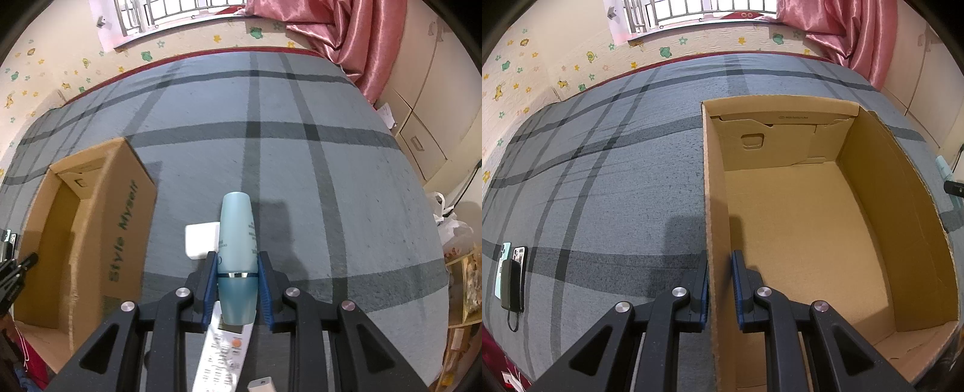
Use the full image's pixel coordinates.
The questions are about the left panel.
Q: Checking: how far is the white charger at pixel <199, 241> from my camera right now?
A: about 220 mm
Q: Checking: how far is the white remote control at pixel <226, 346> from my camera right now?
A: about 163 mm
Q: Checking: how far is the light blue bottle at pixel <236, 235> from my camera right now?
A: about 113 mm
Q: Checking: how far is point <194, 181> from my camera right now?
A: about 287 mm
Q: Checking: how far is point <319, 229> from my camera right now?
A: about 231 mm
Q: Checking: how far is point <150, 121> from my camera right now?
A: about 392 mm
